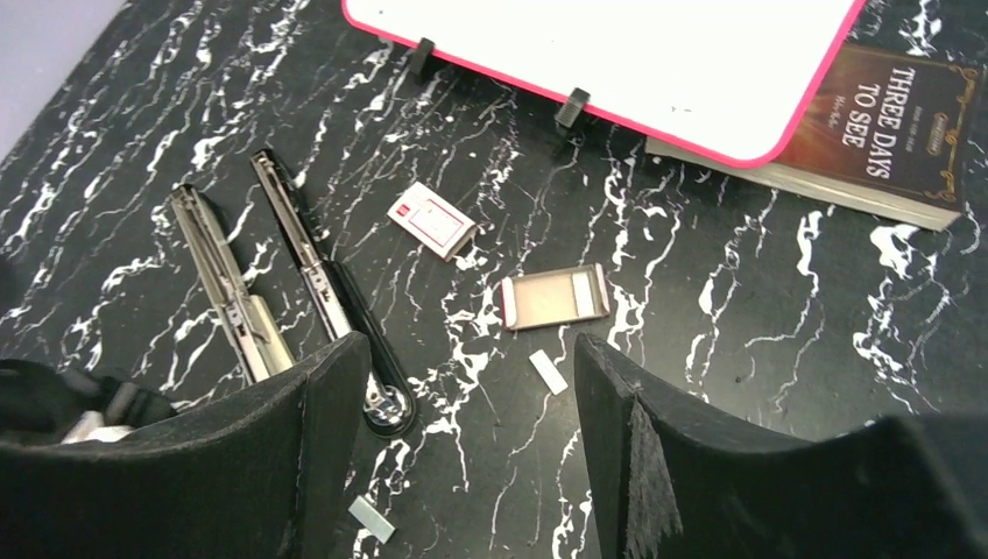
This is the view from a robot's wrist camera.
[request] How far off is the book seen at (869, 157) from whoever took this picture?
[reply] 359 millimeters
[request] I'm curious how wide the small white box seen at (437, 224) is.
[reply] 37 millimeters
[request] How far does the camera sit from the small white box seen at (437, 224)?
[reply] 412 millimeters
